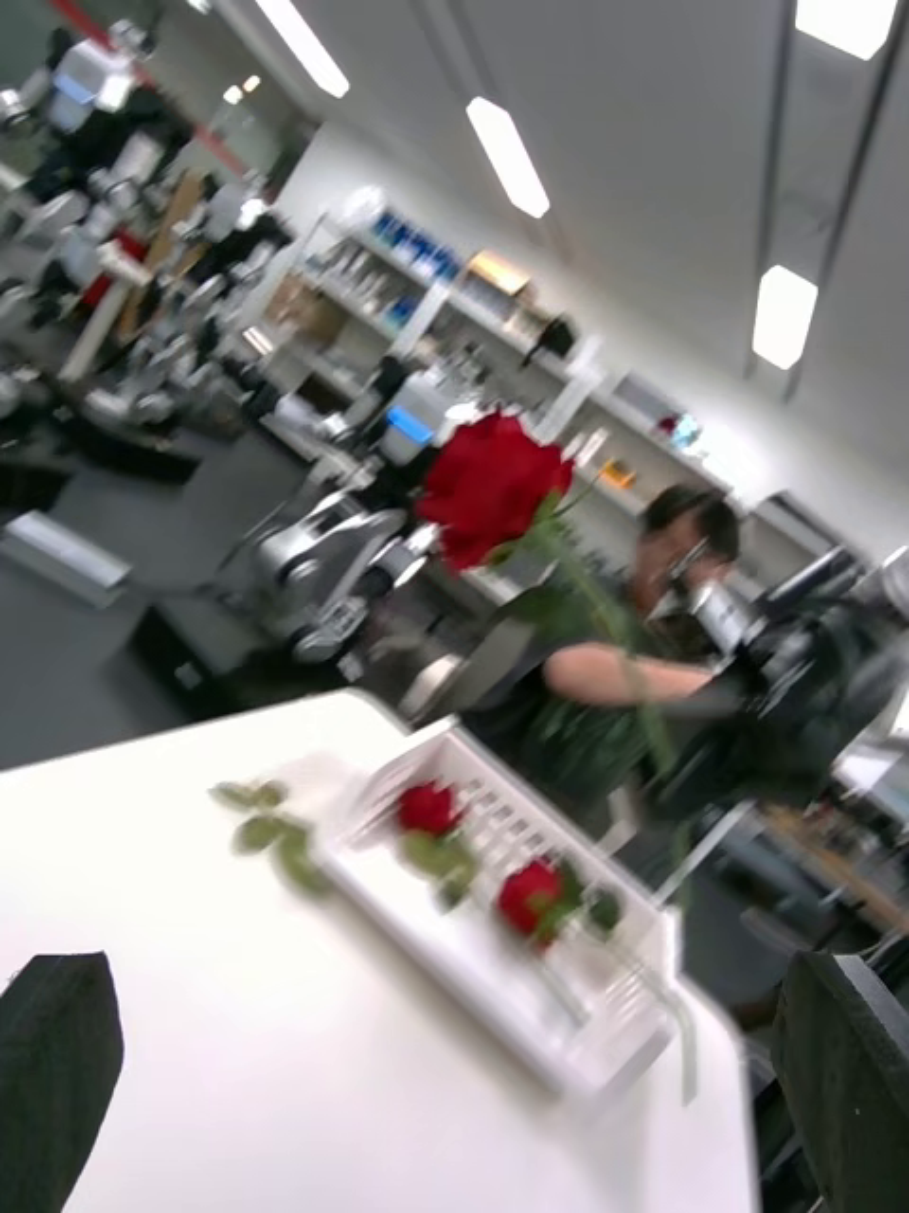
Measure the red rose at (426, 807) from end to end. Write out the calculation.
Actual size ≈ 7.7 cm
Edges: (398, 802), (463, 815)
Size in the image = √((463 − 398)² + (815 − 802)²) = 66 px
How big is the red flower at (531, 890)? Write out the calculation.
Actual size ≈ 8.1 cm
Edges: (507, 921), (552, 864)
Size in the image = √((552 − 507)² + (921 − 864)²) = 73 px
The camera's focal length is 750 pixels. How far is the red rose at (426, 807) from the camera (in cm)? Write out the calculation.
Distance = focal length × actual size ÷ size in the image = 750 × 7.7 ÷ 66 = 87.5 cm
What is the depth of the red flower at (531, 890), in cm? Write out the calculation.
Distance = focal length × actual size ÷ size in the image = 750 × 8.1 ÷ 73 = 83.2 cm
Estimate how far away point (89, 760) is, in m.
0.655
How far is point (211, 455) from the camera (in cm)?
486.3
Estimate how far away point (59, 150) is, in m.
2.367
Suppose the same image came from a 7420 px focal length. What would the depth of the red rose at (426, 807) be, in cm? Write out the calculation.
Distance = focal length × actual size ÷ size in the image = 7420 × 7.7 ÷ 66 = 865.7 cm
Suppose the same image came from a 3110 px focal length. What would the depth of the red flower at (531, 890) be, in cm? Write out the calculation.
Distance = focal length × actual size ÷ size in the image = 3110 × 8.1 ÷ 73 = 345.1 cm
